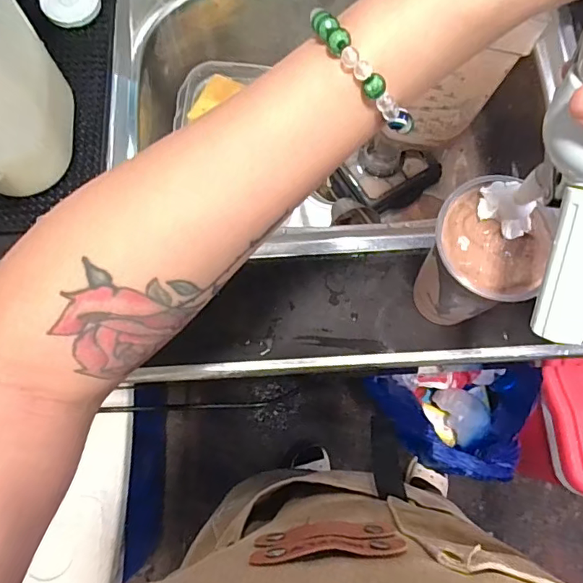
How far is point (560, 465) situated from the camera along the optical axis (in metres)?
0.883

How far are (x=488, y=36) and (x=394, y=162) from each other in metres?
0.567

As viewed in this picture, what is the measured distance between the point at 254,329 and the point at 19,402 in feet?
1.052

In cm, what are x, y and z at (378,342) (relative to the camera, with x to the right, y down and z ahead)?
(8.6, 5.0, 48.1)

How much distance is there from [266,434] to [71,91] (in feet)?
3.150

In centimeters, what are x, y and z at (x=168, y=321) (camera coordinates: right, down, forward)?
(-5.0, 1.2, 20.4)

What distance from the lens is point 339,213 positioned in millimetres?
688

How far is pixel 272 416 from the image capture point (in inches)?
50.88

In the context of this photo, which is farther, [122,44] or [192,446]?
[192,446]

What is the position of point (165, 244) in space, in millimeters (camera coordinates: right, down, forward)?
(-46, -17, 184)

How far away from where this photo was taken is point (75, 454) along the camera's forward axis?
0.697ft

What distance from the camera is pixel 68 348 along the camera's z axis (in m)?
0.189

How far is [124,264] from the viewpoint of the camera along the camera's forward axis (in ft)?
0.605

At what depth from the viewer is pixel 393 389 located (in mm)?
830

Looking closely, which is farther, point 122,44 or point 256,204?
point 122,44

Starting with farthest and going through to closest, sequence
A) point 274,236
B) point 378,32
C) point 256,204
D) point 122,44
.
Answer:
point 122,44 → point 274,236 → point 256,204 → point 378,32

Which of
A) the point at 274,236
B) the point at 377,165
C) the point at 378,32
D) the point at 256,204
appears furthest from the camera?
the point at 377,165

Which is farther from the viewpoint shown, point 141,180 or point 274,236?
point 274,236

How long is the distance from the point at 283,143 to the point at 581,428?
0.915m

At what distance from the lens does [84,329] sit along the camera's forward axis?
0.187 meters

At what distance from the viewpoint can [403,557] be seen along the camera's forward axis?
207 mm

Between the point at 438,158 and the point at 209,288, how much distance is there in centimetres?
59.0

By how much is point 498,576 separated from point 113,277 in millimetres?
193
